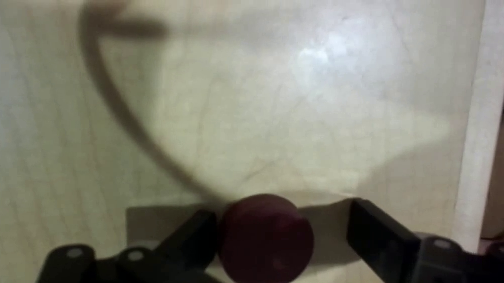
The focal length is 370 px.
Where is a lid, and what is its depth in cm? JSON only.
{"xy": [267, 245], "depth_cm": 14.4}
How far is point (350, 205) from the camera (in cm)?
15.9
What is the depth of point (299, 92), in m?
0.14
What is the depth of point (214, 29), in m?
0.13
